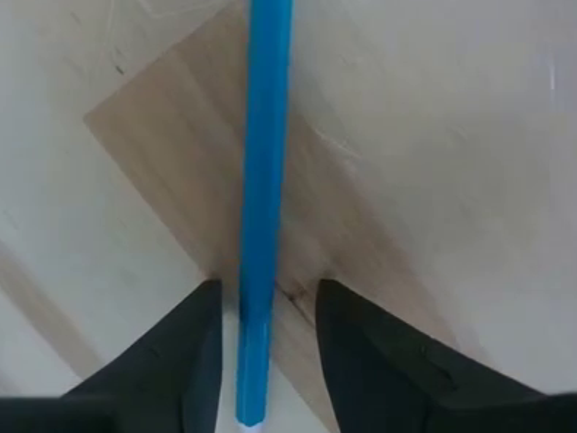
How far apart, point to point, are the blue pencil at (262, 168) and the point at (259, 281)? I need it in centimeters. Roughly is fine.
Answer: 2 cm
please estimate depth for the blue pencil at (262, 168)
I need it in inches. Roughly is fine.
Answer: 3 in
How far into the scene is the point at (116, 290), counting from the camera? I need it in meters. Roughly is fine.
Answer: 0.09 m
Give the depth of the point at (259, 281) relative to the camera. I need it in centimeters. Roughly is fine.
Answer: 9 cm
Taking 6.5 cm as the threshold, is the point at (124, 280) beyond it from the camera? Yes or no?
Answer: yes
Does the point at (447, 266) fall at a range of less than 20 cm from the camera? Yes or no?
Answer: yes
